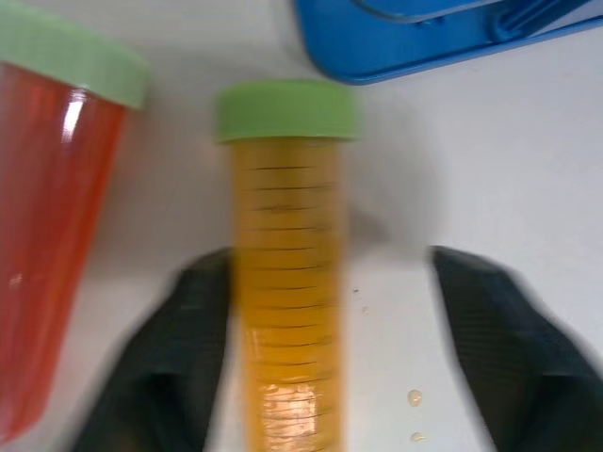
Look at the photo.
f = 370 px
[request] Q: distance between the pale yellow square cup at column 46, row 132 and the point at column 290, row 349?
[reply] Can't see any pale yellow square cup
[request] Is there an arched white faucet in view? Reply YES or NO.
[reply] NO
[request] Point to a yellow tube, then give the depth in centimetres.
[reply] column 286, row 282, 8.9 centimetres
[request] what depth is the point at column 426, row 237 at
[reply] 11.1 centimetres
